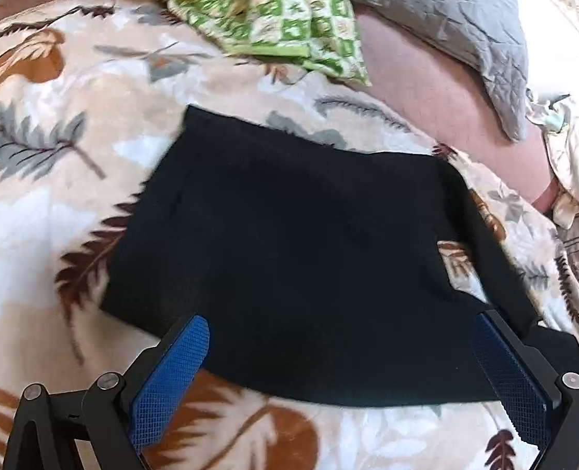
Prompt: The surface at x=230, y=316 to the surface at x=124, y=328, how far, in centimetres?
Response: ~6.8 centimetres

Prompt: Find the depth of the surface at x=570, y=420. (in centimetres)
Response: ~4.2 centimetres

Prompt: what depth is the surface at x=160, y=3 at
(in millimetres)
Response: ~449 millimetres

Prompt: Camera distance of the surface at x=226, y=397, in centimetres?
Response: ~17.0 centimetres

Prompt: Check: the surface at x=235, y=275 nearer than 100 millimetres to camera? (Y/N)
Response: N

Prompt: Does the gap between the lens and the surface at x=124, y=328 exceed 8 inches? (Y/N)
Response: N

